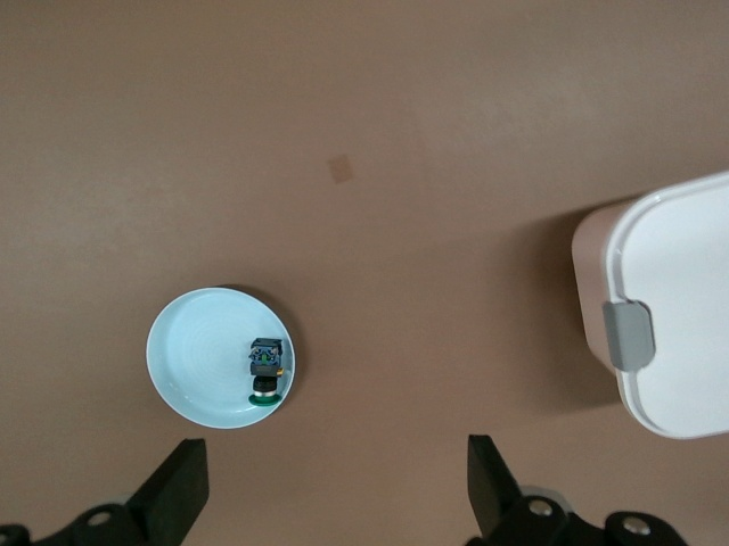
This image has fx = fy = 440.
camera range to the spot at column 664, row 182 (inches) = 20.3
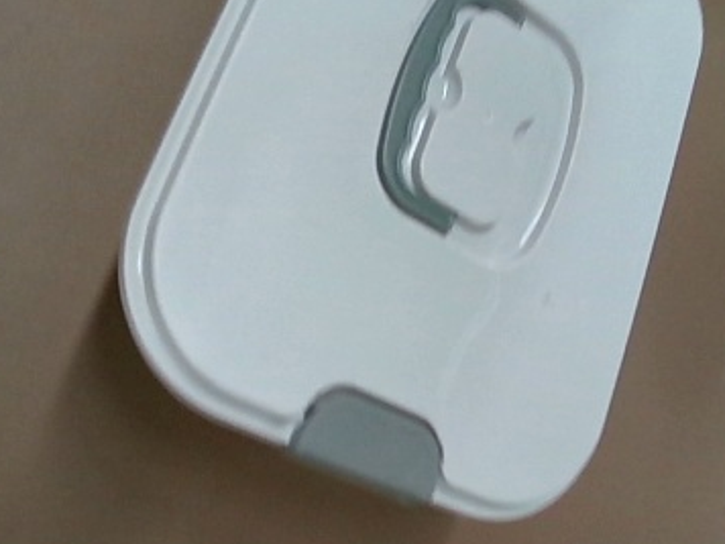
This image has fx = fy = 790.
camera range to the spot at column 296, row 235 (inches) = 12.4
